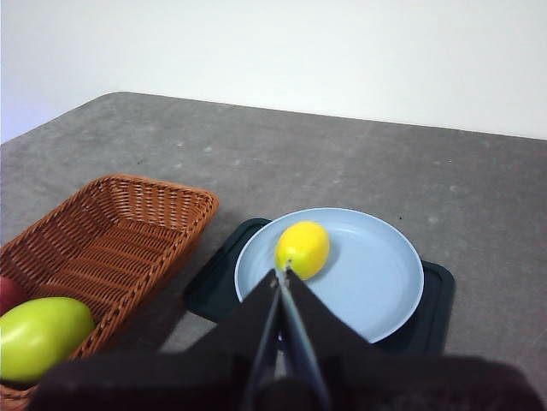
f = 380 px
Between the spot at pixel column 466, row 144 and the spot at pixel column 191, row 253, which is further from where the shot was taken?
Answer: spot at pixel column 466, row 144
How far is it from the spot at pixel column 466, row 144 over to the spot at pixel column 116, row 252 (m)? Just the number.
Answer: 0.573
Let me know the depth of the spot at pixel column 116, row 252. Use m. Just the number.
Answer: 0.490
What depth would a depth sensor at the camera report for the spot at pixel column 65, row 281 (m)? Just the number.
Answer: 0.456
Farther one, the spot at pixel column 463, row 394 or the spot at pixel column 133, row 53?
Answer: spot at pixel column 133, row 53
